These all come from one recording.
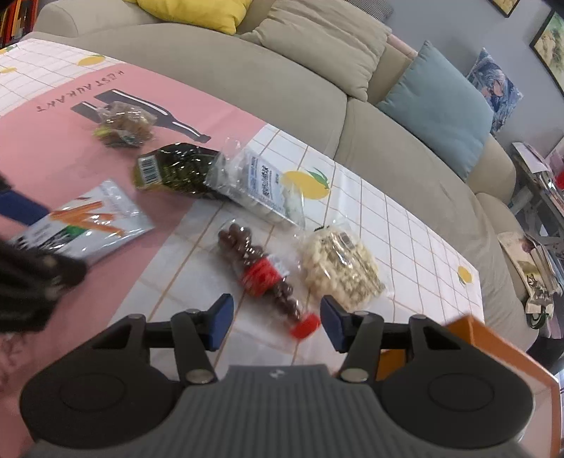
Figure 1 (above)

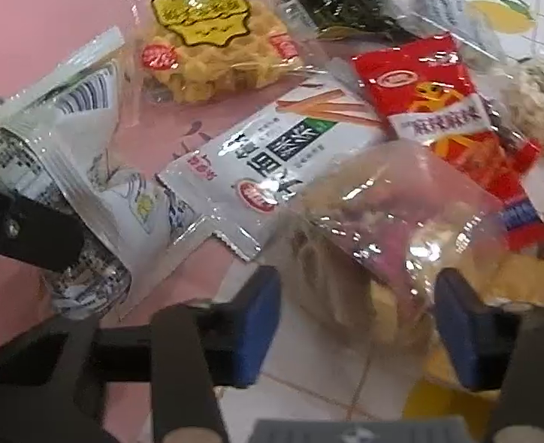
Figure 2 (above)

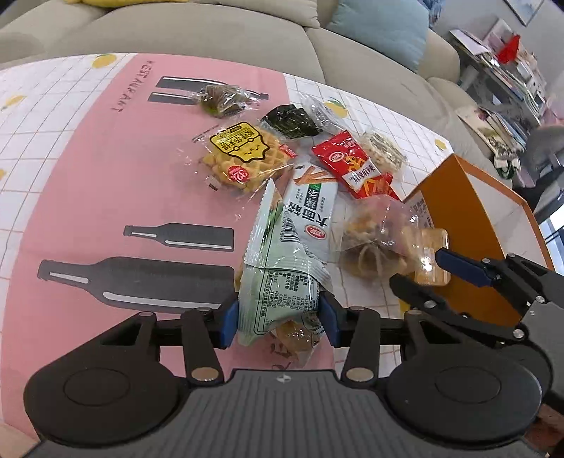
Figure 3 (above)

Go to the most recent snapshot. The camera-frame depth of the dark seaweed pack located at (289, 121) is 31.9 centimeters.
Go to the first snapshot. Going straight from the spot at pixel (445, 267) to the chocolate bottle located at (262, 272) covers 33.5 centimeters.
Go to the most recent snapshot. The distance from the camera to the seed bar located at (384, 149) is 36.8 centimeters.
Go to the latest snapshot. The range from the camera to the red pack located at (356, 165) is 30.7 centimeters.
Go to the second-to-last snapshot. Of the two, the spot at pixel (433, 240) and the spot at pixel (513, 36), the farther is the spot at pixel (513, 36).
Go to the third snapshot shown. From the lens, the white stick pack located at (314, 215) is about 27.0 centimeters away.
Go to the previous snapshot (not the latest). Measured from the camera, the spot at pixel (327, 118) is 29.6 centimeters away.
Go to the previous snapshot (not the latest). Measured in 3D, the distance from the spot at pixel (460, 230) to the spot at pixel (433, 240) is 1.3 centimeters.
